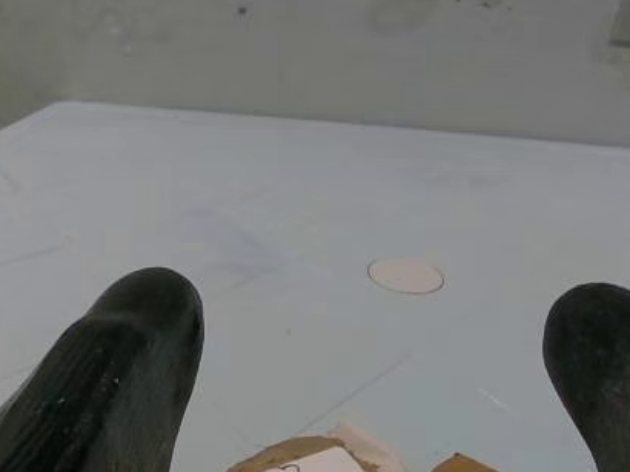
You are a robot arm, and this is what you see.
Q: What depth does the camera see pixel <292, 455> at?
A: 23.5 cm.
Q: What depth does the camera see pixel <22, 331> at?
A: 31.6 cm.
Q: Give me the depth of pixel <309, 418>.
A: 27.0 cm.
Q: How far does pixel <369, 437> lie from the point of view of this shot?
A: 26.0 cm.
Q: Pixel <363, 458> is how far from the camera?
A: 24.3 cm.
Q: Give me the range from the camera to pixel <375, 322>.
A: 34.9 cm.
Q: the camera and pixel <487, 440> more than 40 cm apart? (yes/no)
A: No.
